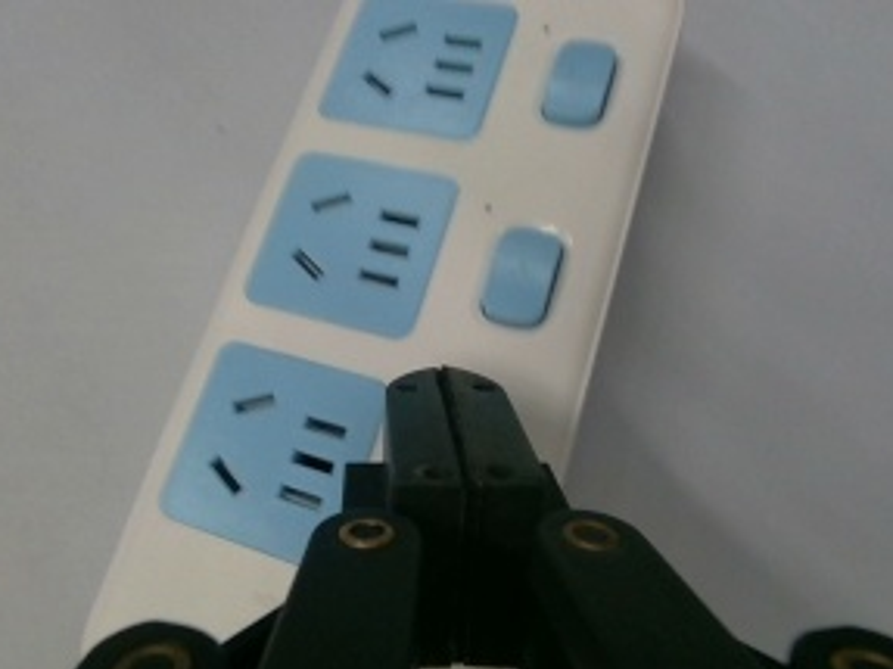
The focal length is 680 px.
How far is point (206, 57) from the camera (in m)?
0.189
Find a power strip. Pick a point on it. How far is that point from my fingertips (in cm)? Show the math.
Where the fingertips would meet: pixel (422, 412), depth ≈ 11.2 cm
Power strip: pixel (430, 250), depth ≈ 12.4 cm
Forward = object depth − fingertip depth = 12.4 − 11.2 = 1.2 cm
Right of the fingertips ≈ 0.2 cm
Down from the fingertips ≈ -2.9 cm
Total distance = √(forward² + right² + down²) = √(1.2² + 0.2² + (-2.9)²) = 3.1 cm
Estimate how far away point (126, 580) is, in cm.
11.7
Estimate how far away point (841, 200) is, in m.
0.140
